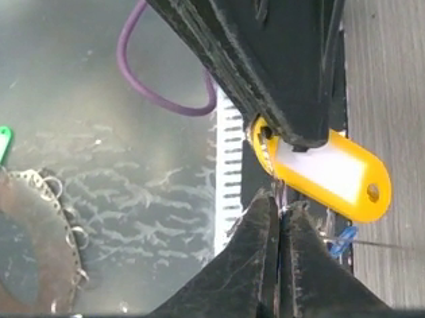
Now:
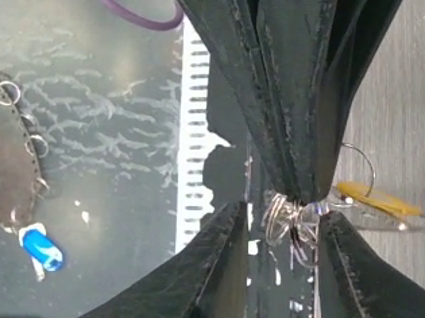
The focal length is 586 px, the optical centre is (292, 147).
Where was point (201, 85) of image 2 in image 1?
[235, 170]
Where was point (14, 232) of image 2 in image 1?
out of view
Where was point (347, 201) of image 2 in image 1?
[388, 278]
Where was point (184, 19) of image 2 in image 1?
[217, 109]
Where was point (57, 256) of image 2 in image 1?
out of view
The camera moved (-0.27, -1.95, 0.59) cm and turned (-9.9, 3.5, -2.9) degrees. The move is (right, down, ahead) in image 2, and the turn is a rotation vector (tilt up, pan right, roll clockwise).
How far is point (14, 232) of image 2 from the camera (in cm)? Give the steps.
Match in image 1: out of view, so can't triangulate
Estimated depth ~ 56.8 cm
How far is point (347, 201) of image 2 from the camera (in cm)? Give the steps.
Match in image 1: (388, 278)
Lens distortion: small
Without the rotation = (388, 278) rotated by (9.9, -3.5, 2.9) degrees = (346, 178)
Parallax in y = 178 - 201 = -23 px
Pixels from centre = 178 - 147 = 31 px
Depth = (focal length * move down - pixels from centre * move ahead) / parallax = (586 * (-1.95) - 31 * 0.59) / (-23) = (-1142.7 - 18.29) / (-23) = -1160.99 / (-23) = 50.5 cm
